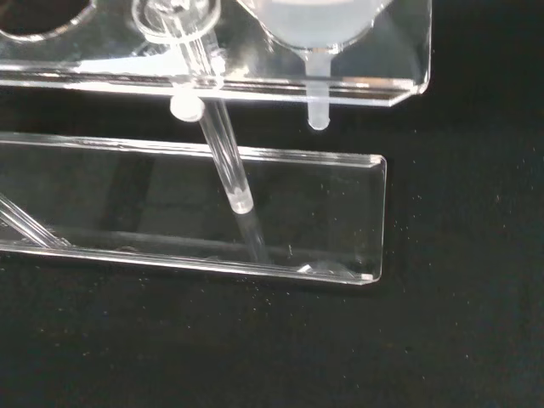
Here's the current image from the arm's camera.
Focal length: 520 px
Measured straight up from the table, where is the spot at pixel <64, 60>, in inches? 7 inches
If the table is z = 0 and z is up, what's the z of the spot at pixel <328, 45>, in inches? 7 inches
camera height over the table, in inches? 13 inches
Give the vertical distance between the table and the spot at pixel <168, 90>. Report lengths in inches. 7 inches
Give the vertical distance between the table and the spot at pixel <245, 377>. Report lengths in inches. 0 inches
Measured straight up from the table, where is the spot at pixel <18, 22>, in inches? 7 inches
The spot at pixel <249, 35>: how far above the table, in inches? 7 inches
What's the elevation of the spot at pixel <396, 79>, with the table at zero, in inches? 7 inches
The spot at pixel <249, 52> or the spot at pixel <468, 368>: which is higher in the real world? the spot at pixel <249, 52>
